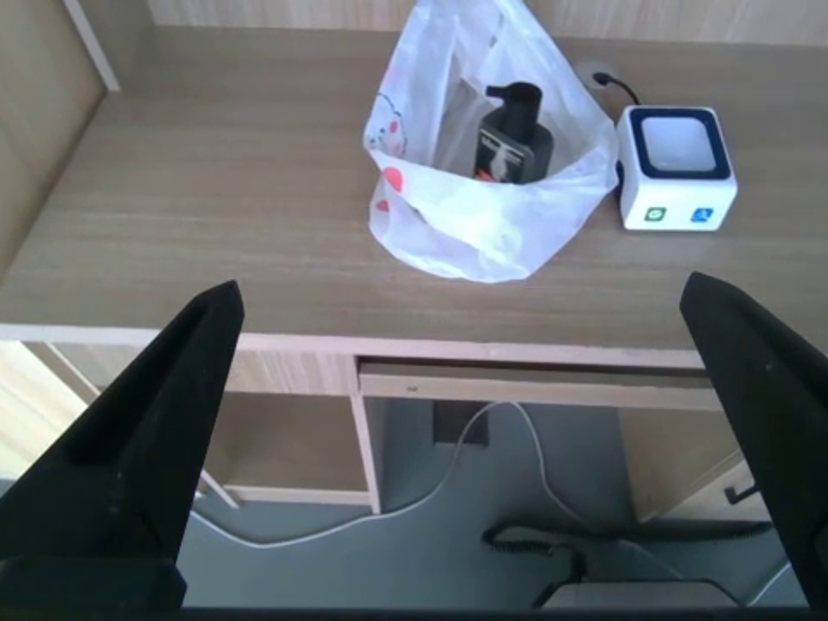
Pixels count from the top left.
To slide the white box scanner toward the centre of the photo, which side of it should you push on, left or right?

right

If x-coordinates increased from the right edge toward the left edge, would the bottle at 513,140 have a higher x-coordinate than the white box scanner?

yes

